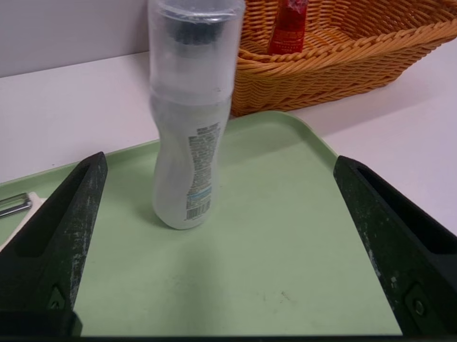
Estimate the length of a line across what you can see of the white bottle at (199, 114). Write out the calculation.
Actual span ~ 4.0 cm
Endpoints: (152, 114), (229, 114)
Span in pixels = 229 - 152 = 77 px
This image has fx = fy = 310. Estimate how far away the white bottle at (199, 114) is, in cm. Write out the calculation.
Depth = focal length * actual span / span in pixels = 310 * 4.0 / 77 = 16.1 cm
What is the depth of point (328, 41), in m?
0.407
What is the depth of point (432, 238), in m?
0.080
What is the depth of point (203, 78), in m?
0.134
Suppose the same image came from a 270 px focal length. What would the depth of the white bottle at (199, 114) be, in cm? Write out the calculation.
Depth = focal length * actual span / span in pixels = 270 * 4.0 / 77 = 14.0 cm
